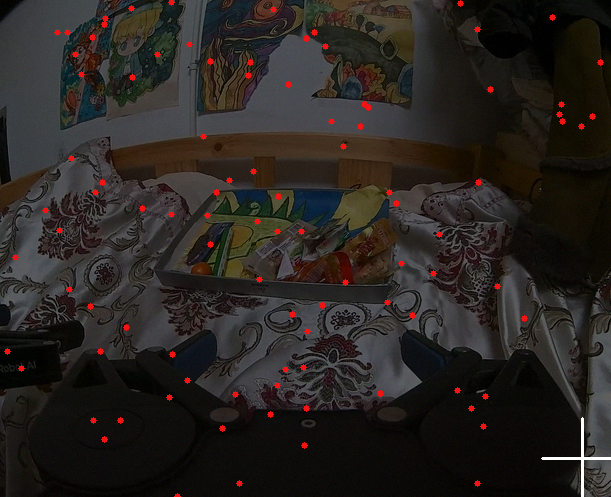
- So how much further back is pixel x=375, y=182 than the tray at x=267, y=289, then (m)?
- 0.231 metres
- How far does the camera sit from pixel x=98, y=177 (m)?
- 0.488 metres
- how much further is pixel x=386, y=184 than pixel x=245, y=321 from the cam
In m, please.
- 0.270 metres
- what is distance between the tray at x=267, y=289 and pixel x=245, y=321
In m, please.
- 0.057 metres
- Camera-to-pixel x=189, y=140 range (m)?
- 0.578 metres
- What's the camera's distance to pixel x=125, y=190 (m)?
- 0.505 metres
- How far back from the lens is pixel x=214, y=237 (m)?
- 0.486 metres
